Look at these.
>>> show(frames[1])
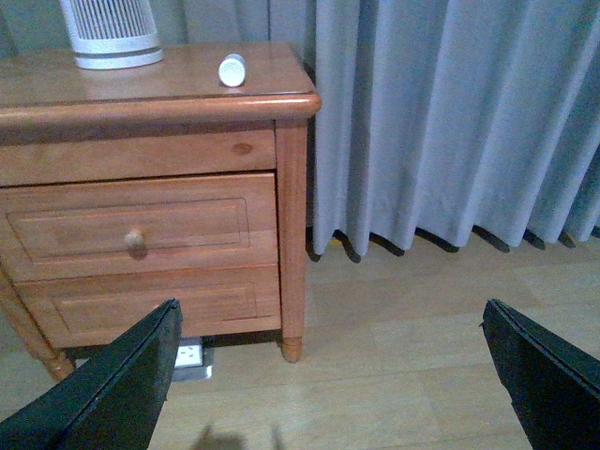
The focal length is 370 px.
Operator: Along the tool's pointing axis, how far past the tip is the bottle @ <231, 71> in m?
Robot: 0.391 m
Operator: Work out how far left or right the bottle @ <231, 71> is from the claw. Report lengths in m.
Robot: 0.089 m to the left
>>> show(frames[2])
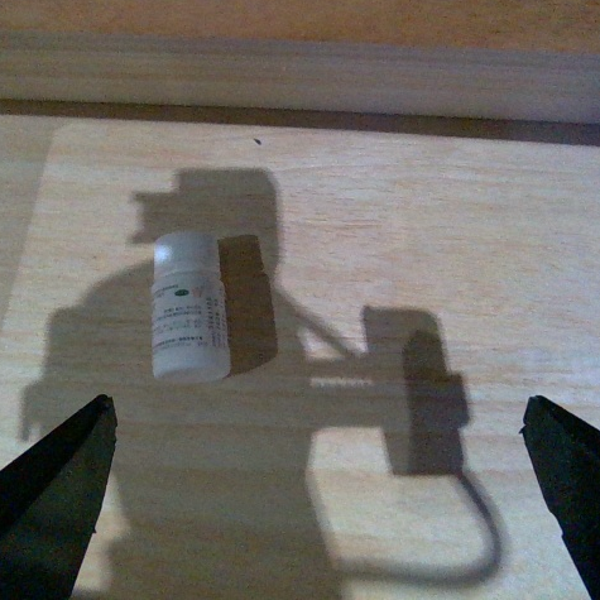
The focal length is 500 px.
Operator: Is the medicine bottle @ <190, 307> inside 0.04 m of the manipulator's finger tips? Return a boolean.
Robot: false
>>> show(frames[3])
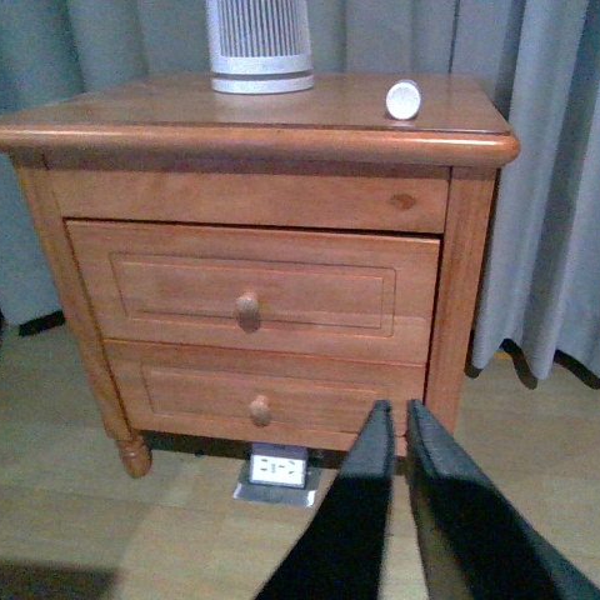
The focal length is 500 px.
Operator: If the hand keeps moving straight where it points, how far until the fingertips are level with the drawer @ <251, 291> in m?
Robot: 0.392 m
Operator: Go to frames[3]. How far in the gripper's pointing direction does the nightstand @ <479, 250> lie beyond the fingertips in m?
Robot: 0.359 m
